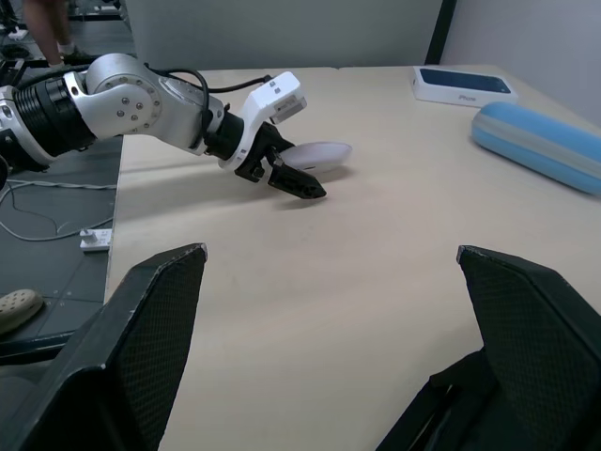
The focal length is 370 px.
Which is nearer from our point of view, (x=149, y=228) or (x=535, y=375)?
(x=535, y=375)

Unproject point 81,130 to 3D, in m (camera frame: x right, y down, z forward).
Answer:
(-0.184, -0.080, 0.304)

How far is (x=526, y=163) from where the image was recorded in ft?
1.612

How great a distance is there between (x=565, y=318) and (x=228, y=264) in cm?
27.9

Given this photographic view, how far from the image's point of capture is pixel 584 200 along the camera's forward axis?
1.478 ft

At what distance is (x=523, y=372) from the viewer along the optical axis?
0.073 metres

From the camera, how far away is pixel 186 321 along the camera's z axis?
0.085m

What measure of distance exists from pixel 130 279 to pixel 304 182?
1.052 feet

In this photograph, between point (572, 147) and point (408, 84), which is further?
point (408, 84)

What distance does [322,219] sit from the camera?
37.5cm

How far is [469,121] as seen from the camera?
588 millimetres

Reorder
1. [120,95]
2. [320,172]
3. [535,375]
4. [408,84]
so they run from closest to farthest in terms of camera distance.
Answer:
[535,375]
[120,95]
[320,172]
[408,84]

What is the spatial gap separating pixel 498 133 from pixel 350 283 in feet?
1.116

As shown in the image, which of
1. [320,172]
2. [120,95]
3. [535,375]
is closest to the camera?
[535,375]

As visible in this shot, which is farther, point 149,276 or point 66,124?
point 66,124

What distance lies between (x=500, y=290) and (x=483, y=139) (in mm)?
502

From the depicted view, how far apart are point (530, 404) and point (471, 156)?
0.487m

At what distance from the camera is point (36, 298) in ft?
3.767

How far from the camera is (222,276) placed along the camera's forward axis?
30.8cm

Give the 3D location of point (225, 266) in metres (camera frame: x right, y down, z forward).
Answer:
(-0.065, 0.035, 0.317)

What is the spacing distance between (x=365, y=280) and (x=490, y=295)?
0.775 feet

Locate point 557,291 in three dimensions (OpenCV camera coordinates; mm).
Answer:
(48, 12, 69)

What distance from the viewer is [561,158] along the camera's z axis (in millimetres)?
462
